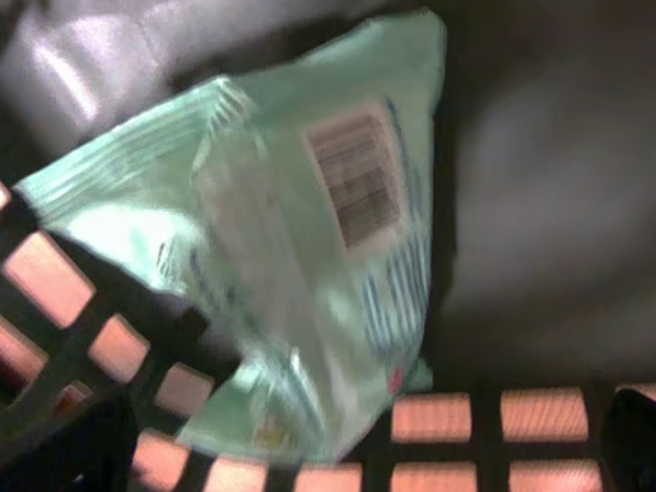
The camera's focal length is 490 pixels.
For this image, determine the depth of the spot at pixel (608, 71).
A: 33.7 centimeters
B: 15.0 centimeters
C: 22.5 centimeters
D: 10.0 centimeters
D
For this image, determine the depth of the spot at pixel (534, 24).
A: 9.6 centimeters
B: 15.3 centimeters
A
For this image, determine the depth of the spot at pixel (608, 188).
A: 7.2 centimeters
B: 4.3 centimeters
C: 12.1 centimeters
C
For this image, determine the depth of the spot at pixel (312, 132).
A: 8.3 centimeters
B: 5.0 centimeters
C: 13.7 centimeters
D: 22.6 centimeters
A
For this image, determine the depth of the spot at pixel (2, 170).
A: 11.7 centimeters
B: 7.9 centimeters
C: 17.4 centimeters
A
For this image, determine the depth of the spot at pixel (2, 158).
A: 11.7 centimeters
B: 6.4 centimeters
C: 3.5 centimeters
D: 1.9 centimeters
A
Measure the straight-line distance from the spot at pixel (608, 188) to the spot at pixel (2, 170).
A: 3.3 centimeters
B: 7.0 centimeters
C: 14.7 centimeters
C
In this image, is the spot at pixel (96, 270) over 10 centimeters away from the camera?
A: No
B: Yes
B
